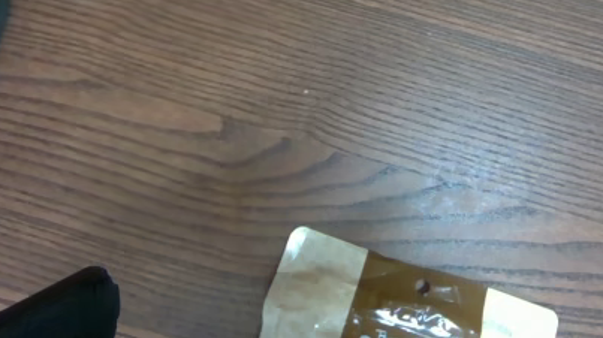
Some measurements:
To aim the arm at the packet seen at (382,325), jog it 1.0 centimeters to the right and 13.0 centimeters down.
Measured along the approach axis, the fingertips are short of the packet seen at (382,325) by 10.7 centimeters.
